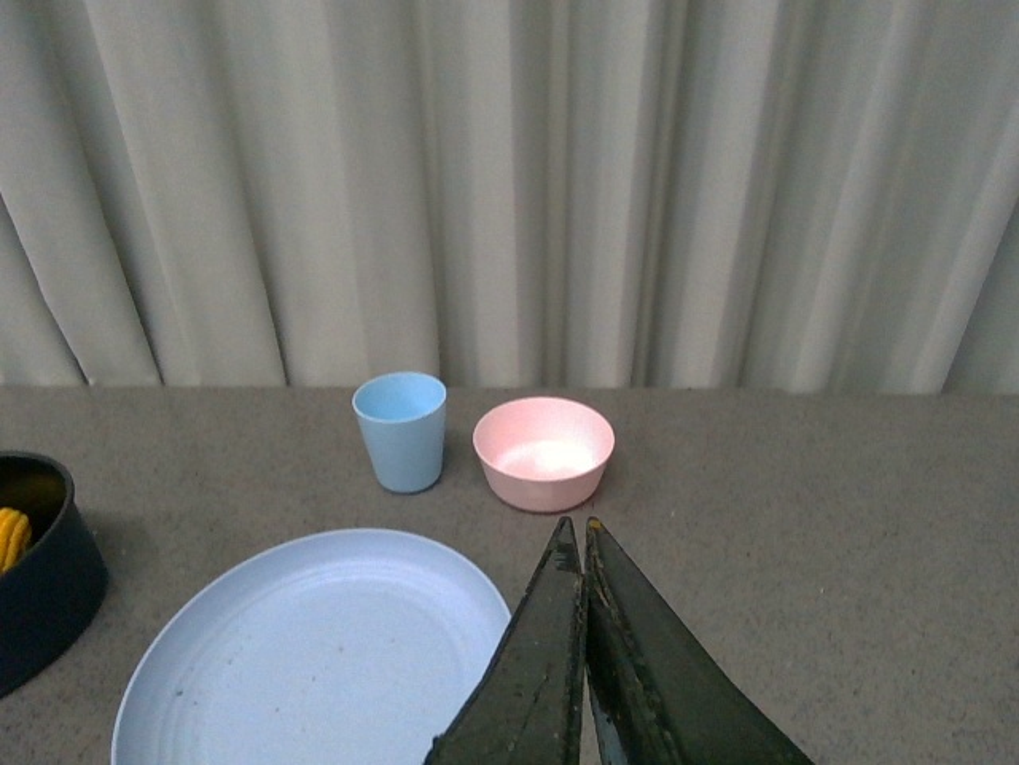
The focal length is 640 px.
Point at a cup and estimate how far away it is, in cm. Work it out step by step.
Location: (402, 405)
Endpoints: (398, 372), (398, 491)
Size in pixels = 491 − 372 = 119 px
Real size ≈ 10.5 cm
Depth = focal length × real size / size in pixels = 640 × 10.5 / 119 = 56.5 cm
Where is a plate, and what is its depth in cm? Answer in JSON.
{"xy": [344, 644], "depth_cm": 40.3}
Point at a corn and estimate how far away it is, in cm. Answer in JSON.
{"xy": [16, 529], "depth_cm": 45.9}
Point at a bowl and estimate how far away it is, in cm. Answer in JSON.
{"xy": [543, 447], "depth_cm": 59.3}
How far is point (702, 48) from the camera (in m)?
0.563
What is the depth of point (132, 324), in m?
0.678
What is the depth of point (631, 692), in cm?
6.8
